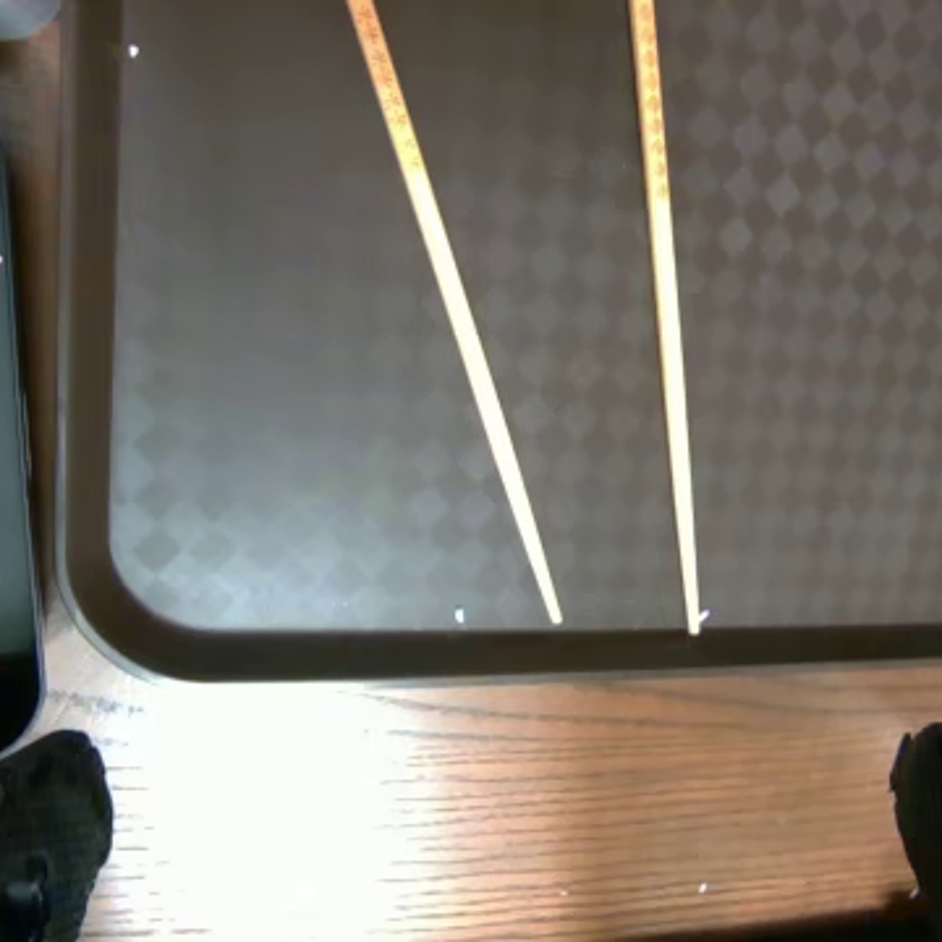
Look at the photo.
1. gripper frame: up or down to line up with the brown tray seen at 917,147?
up
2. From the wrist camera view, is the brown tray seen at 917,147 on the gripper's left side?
No
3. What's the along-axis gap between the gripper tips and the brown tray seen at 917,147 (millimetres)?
281
